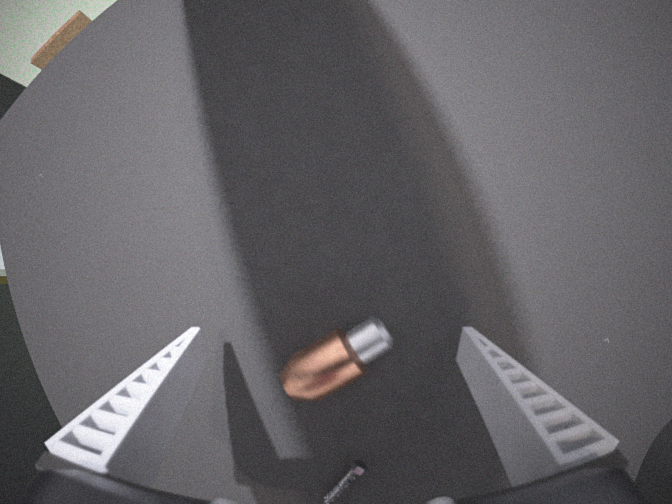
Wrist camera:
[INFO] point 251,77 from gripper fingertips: 0.118 m
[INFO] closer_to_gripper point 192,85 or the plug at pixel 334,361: The plug at pixel 334,361
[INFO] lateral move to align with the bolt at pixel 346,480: 0.006 m to the right
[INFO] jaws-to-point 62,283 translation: 0.146 m to the left, then 0.004 m up, then 0.033 m forward
